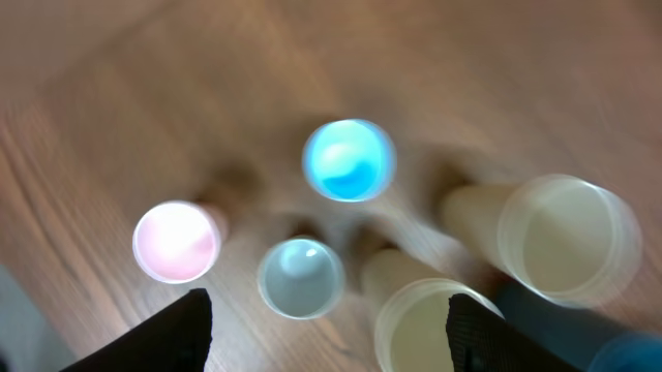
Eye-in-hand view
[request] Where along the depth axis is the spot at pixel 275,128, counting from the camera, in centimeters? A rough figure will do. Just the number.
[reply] 40
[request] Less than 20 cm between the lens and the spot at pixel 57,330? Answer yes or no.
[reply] no
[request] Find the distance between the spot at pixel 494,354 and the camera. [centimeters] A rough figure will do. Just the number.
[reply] 7
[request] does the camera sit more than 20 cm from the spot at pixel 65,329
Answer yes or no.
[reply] yes
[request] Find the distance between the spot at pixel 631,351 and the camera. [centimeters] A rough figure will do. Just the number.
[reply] 25
